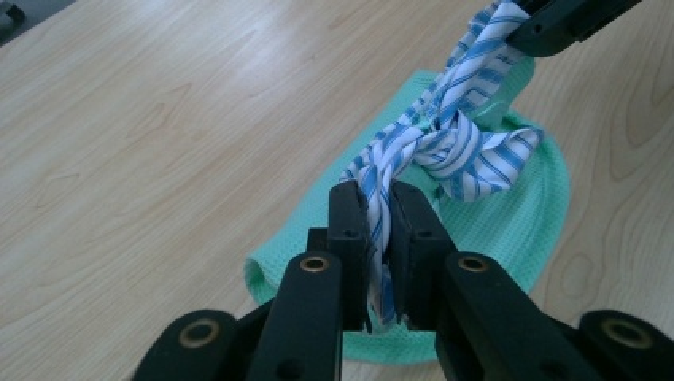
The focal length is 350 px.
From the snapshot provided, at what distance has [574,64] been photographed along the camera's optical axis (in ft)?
0.780

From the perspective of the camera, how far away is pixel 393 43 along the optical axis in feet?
0.866

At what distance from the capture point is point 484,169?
107 millimetres

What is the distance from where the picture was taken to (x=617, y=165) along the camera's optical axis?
0.651 feet

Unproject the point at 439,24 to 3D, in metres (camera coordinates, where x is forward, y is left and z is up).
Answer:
(0.270, -0.080, 0.131)

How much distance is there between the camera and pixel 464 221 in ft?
0.605

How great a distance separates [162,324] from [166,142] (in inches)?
4.80

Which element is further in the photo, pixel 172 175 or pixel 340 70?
pixel 340 70

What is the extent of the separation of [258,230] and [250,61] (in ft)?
0.473

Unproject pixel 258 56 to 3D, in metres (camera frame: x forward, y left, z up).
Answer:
(0.270, 0.062, 0.106)

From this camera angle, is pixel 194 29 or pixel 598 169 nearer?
pixel 598 169

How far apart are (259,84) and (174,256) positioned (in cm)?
13.5

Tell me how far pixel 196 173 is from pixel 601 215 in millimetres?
238

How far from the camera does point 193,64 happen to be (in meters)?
0.273

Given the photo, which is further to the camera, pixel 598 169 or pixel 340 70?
pixel 340 70

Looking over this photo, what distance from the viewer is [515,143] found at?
0.109 m

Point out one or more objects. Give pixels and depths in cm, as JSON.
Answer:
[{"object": "knot", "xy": [444, 143], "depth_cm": 9.9}, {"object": "green cloth", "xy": [509, 230], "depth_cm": 18.3}]

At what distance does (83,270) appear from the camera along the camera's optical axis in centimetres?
19.7
